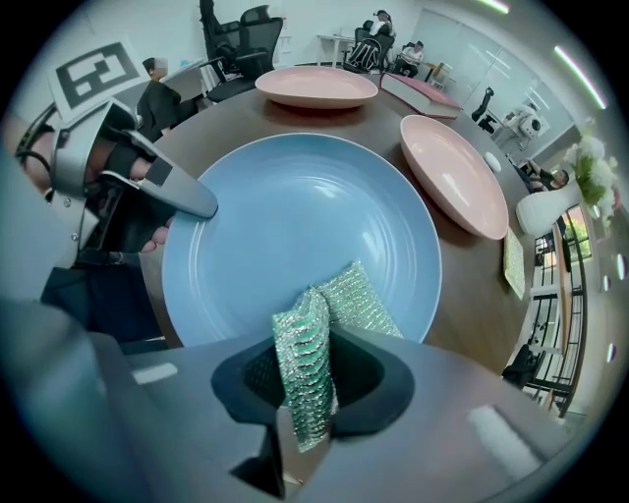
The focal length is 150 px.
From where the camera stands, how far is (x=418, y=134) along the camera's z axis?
0.188 metres

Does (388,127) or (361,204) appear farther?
(388,127)

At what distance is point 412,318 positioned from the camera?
4.36 inches

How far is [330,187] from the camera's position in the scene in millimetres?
148

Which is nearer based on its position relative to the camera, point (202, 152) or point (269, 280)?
point (269, 280)

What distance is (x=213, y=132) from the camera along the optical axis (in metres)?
0.184

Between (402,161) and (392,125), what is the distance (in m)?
0.109

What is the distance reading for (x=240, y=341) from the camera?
71 mm

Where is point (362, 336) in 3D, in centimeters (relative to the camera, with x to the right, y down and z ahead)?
(2.8, 4.8, 7.9)

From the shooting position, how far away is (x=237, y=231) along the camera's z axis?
0.133 meters

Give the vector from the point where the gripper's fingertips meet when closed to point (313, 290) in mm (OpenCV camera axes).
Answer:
(6, -23, 13)

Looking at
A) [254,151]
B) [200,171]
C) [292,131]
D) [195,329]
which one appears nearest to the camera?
[195,329]

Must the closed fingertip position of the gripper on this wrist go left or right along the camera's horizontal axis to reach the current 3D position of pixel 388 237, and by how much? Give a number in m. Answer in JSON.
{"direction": "right", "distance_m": 0.080}

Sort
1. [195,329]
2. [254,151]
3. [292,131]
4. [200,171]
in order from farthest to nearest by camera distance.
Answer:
[292,131] → [200,171] → [254,151] → [195,329]

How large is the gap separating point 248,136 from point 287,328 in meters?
0.260

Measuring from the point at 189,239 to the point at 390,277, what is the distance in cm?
19.5

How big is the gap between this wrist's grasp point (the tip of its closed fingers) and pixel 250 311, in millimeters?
49

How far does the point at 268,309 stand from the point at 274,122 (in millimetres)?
274

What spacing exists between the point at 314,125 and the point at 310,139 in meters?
0.099

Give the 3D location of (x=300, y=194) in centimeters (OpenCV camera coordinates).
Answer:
(-1.5, -6.2, 14.6)

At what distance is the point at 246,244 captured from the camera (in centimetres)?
13.1

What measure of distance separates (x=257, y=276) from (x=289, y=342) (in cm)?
6.8

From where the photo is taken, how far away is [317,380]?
7.4 cm

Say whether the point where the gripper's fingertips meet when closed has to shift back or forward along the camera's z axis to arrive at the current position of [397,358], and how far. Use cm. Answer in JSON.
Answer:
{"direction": "back", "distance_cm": 5.3}

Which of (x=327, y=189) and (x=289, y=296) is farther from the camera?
(x=327, y=189)

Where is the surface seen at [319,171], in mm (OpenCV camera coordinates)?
(6, -90, 150)

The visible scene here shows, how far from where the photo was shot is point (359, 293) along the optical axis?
0.390ft
